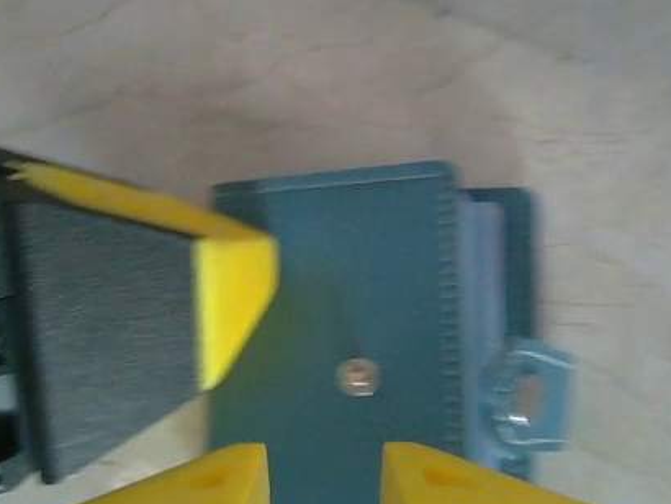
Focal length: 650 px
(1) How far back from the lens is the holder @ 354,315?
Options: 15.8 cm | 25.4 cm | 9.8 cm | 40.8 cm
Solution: 15.8 cm
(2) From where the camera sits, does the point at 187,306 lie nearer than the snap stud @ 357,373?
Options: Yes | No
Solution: Yes
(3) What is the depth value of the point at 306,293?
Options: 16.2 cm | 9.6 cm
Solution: 16.2 cm
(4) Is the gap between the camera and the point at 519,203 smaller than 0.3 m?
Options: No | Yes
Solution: Yes
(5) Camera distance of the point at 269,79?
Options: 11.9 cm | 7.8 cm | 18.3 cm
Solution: 18.3 cm
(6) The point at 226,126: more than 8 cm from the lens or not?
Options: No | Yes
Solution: Yes
